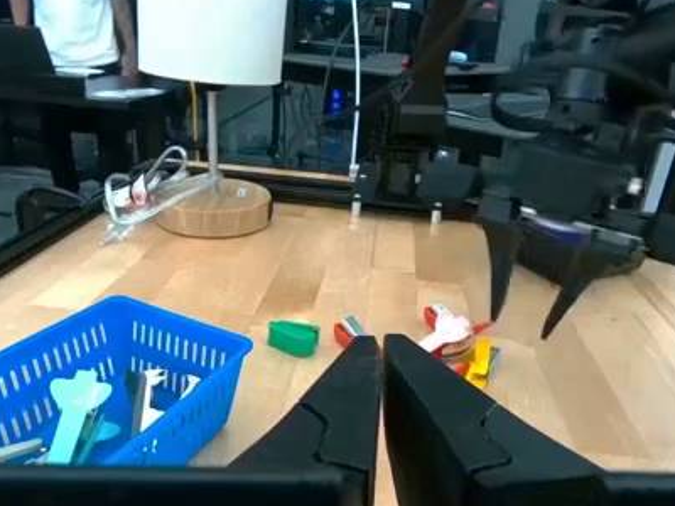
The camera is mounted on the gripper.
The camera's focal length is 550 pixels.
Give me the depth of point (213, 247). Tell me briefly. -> Point (213, 247) sits 61 cm from the camera.
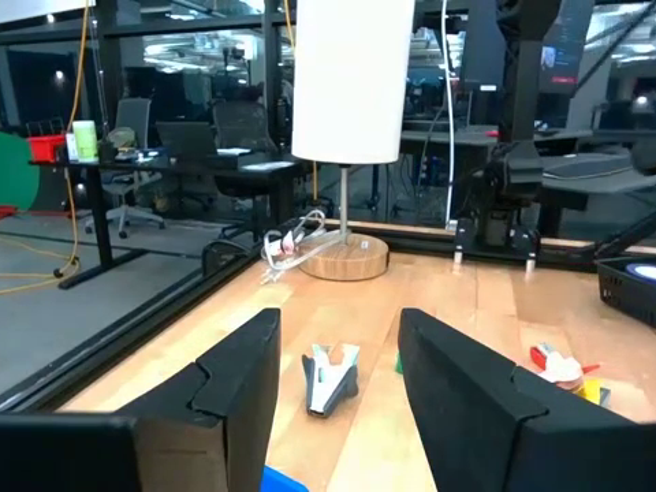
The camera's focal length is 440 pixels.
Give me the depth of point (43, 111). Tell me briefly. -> Point (43, 111) sits 370 cm from the camera.
